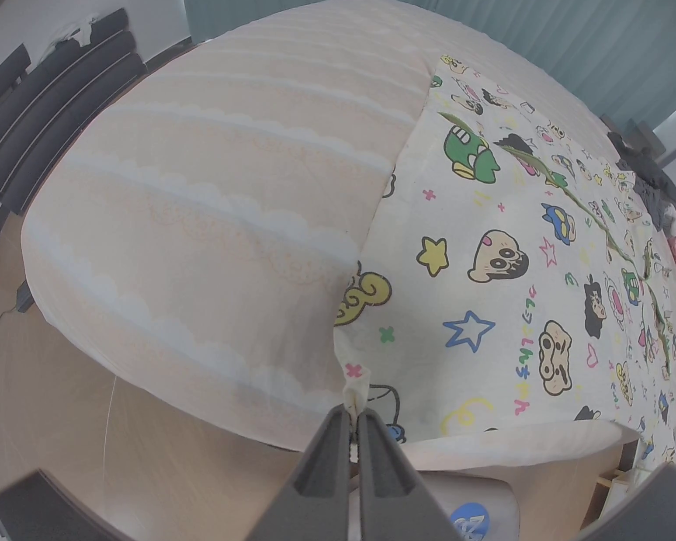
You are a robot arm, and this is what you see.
In this picture, how far from the camera is the spot at (x=483, y=364), in centimeters? Write numbers in words. Answer: ten centimetres
in the picture how much farther away the spot at (x=212, y=119) is than the spot at (x=326, y=290)
Use centimeters. Write numbers in words. Answer: five centimetres
Which of the spot at (x=448, y=336) and the spot at (x=356, y=235) is at the greater distance from the camera? Answer: the spot at (x=356, y=235)
depth from camera for the spot at (x=507, y=362)
Use centimeters. Write numbers in words. Answer: ten centimetres
Please report the distance between the lens and the spot at (x=534, y=373). Use centimeters. Write numbers in words. Answer: ten centimetres
So how far is the spot at (x=356, y=235) from the spot at (x=534, y=373), in centimeters? Write numbers in words. Answer: thirteen centimetres
